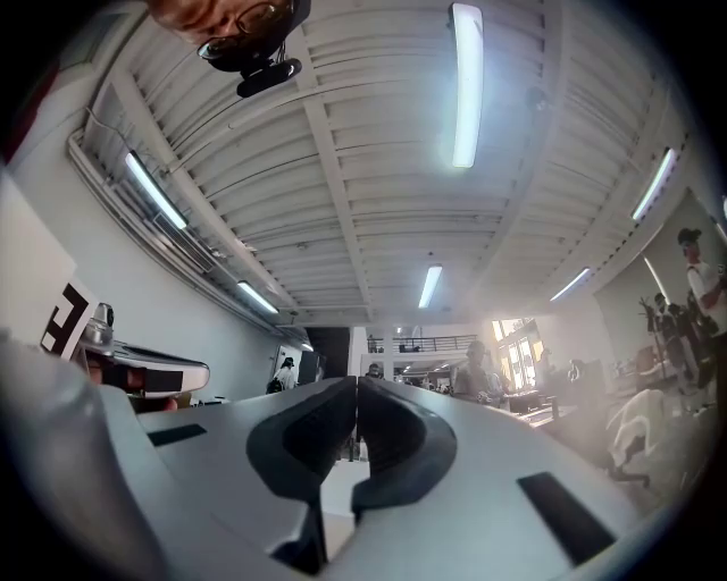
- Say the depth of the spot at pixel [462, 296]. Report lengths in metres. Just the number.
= 3.01
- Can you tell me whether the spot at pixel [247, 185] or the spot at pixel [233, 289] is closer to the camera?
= spot at pixel [247, 185]
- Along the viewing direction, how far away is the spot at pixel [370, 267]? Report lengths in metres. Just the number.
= 2.65
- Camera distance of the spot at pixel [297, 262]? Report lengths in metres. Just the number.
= 2.61
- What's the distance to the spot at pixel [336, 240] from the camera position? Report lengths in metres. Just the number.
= 2.20
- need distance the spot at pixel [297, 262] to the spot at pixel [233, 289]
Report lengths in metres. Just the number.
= 2.08
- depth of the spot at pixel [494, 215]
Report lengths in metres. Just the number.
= 1.63
